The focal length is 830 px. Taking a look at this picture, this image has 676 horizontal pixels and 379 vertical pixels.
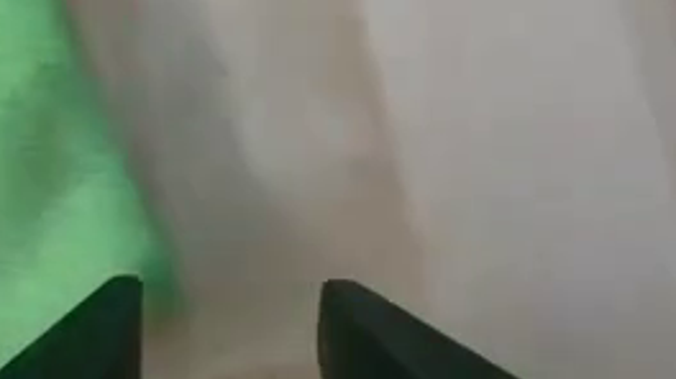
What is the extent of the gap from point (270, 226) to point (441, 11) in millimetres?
52

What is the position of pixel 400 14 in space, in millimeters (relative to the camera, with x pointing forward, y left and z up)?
(161, -11, 33)

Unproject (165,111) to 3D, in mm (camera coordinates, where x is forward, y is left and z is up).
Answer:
(151, 32, 14)

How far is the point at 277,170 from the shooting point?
15.3cm

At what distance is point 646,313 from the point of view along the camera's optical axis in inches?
6.20

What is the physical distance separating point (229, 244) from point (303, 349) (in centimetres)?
2.2

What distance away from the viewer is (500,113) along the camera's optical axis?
160mm

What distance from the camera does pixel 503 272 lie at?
0.511 ft

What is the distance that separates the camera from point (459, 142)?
159 mm

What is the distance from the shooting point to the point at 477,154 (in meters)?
0.159

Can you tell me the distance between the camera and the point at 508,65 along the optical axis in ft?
0.531

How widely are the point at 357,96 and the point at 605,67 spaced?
0.150ft

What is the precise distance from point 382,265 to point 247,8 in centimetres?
5.4

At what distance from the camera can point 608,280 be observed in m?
0.158

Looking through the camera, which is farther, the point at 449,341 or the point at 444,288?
the point at 444,288

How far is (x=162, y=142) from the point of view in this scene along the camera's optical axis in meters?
0.149

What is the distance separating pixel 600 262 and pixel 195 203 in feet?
0.237

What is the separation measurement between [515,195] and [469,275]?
0.017 m

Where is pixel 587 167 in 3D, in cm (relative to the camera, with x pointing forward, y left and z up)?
(16.1, -4.4, 0.4)
